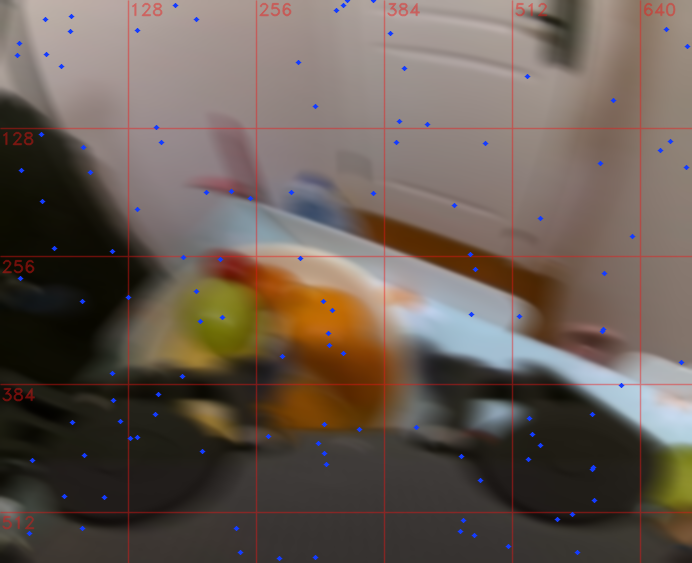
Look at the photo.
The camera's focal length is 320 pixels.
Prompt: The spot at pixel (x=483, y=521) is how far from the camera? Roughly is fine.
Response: 0.03 metres

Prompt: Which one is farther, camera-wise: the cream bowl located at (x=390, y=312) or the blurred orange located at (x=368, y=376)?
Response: The cream bowl

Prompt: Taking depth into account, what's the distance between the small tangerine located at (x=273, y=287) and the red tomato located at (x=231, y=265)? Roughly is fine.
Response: 0.04 metres

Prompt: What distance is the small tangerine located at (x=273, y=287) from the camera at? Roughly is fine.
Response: 0.24 metres

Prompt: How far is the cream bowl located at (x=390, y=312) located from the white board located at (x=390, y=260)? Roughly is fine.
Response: 0.05 metres

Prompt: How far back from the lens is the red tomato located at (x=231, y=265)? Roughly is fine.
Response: 0.24 metres

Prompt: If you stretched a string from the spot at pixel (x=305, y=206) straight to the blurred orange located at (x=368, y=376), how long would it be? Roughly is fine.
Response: 0.76 metres

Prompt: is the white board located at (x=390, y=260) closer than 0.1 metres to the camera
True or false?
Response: False

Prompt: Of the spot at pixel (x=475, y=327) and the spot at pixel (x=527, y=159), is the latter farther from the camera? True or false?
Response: True

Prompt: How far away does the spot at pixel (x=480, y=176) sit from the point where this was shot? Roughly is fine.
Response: 1.08 metres

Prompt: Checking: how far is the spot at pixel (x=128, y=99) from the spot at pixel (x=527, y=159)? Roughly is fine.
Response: 1.15 metres

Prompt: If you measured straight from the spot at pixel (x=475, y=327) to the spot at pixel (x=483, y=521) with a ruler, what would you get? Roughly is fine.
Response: 0.22 metres

